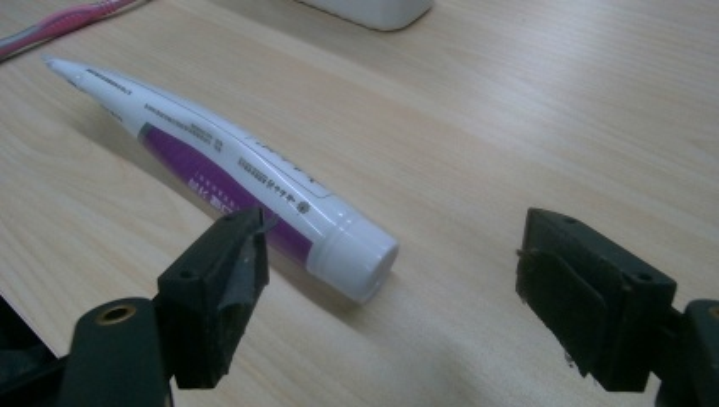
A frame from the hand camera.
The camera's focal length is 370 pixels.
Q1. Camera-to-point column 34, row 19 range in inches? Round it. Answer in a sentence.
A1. Point column 34, row 19 has a depth from the camera of 11 inches.

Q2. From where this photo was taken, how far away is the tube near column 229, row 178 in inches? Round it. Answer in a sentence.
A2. The range from the camera to the tube near column 229, row 178 is 6 inches.

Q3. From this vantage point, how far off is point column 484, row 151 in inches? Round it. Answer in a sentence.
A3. Along the camera's viewing axis, point column 484, row 151 is 8 inches out.

